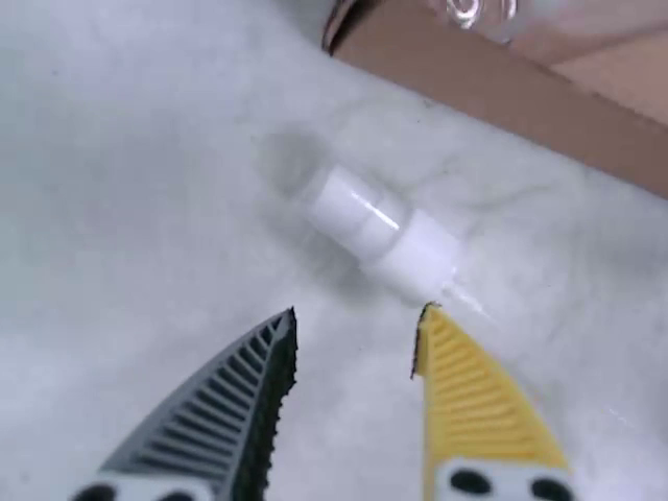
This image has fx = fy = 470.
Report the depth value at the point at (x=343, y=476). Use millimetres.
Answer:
151
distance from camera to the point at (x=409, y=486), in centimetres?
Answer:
15.7
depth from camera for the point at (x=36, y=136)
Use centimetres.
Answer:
12.2
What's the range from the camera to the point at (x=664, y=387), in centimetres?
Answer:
17.6
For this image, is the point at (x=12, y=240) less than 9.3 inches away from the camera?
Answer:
yes
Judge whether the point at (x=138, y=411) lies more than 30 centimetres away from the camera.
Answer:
no
